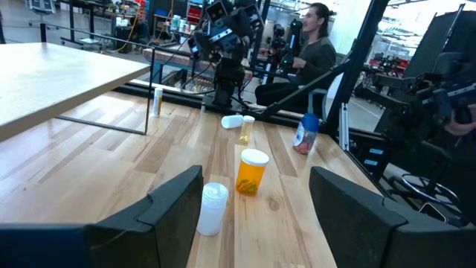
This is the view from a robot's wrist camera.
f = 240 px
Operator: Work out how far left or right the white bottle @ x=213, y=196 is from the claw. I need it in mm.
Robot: Left by 41 mm
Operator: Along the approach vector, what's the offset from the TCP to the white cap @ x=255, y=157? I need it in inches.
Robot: 10.1 in
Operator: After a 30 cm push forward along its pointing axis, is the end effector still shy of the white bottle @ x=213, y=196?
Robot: No
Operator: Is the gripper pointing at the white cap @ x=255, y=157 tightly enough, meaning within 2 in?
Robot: No
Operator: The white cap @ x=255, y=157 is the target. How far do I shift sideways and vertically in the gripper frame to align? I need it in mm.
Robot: Right by 14 mm, down by 109 mm
